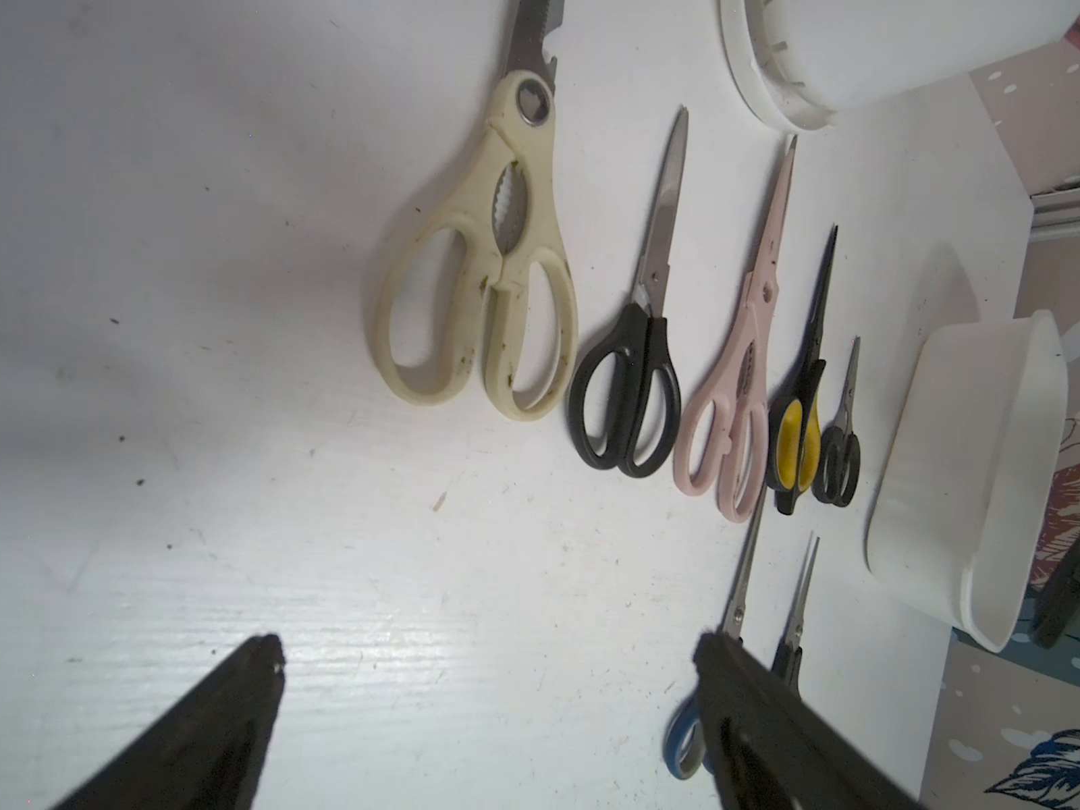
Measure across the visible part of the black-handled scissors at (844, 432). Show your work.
Physical size ≈ 11.6 cm
Edges: (832, 503), (860, 339)
Size in the image = √((860 - 832)² + (503 - 339)²) = 166 px
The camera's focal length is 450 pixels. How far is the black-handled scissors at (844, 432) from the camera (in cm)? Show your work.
Distance from the camera = focal length × physical size / size in the image = 450 × 11.6 / 166 = 31.4 cm
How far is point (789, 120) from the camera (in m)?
0.24
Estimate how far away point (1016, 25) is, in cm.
17.0
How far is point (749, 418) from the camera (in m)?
0.28
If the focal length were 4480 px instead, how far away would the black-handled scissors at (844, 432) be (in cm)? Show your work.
Distance from the camera = focal length × physical size / size in the image = 4480 × 11.6 / 166 = 313.1 cm
